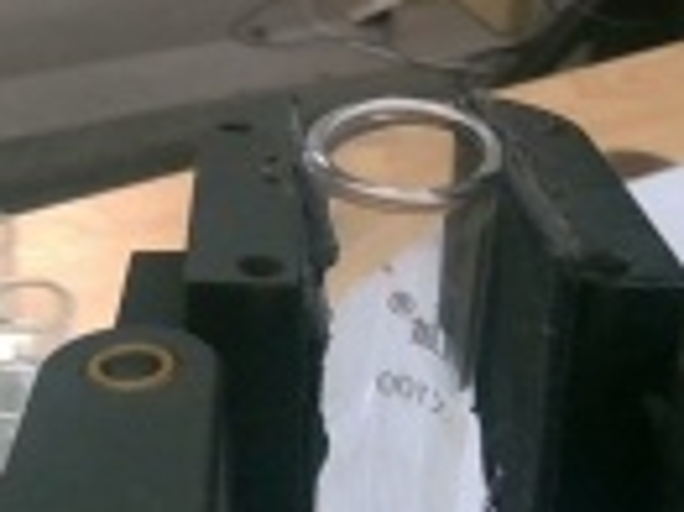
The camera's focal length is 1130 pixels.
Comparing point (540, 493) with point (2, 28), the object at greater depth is point (2, 28).
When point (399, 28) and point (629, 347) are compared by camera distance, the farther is point (399, 28).
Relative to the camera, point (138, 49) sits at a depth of 6.1 feet.
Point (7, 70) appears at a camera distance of 5.8 feet.
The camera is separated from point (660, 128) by 1.7 feet.
